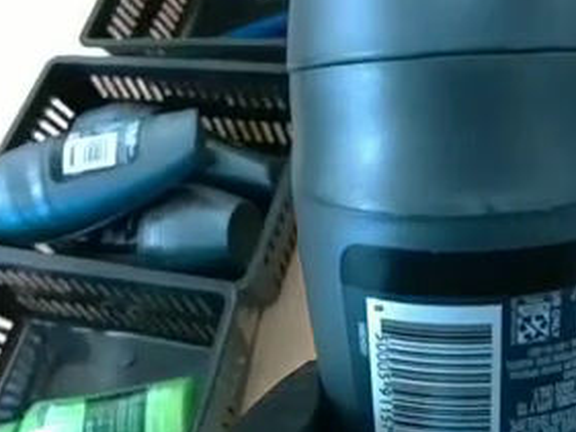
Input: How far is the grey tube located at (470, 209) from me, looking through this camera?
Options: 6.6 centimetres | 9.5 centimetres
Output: 6.6 centimetres
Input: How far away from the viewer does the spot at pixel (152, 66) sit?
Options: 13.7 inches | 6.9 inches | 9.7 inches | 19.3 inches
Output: 13.7 inches
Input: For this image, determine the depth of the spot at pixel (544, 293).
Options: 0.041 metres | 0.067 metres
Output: 0.067 metres
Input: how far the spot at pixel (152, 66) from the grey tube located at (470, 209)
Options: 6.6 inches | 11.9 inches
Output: 11.9 inches
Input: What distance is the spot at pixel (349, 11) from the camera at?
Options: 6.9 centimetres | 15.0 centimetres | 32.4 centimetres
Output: 6.9 centimetres
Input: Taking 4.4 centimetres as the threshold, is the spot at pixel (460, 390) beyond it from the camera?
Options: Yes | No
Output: Yes
